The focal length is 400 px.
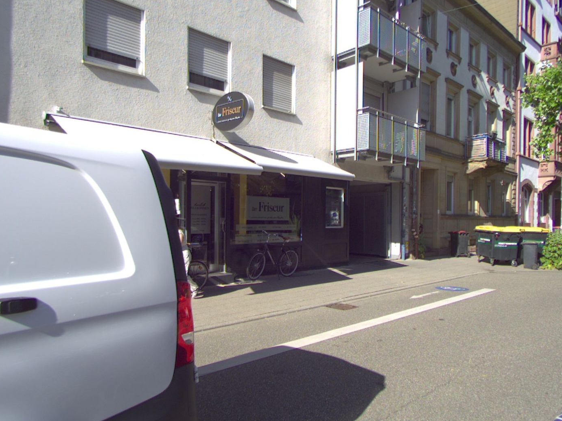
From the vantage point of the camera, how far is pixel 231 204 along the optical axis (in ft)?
32.0

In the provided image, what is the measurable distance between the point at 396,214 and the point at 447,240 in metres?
3.61

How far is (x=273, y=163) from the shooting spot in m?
8.45

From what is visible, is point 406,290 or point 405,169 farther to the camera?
point 405,169

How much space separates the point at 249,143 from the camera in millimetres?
9792

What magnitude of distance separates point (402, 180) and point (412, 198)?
92 centimetres

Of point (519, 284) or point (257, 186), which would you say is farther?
point (257, 186)

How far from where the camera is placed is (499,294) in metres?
8.97

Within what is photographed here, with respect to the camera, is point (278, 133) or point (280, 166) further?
point (278, 133)

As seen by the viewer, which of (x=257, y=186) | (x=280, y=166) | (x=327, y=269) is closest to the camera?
(x=280, y=166)

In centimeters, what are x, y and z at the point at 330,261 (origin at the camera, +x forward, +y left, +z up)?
(1231, -150, -149)

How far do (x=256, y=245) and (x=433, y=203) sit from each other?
10.2 metres

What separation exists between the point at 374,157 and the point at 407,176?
3211 mm

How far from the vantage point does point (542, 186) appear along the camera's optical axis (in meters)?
27.4

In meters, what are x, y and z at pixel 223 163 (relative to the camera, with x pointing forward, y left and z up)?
(7.05, 1.00, 0.80)

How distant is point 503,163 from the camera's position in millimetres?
20143

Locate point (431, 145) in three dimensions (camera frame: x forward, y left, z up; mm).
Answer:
(16556, -5920, 2468)

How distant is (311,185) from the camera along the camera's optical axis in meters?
11.5

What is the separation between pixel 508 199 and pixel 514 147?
9.41 ft

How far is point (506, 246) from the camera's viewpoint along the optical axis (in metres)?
14.8

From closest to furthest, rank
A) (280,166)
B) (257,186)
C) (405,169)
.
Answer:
(280,166), (257,186), (405,169)

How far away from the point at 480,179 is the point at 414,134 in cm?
858

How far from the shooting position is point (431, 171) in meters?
17.5
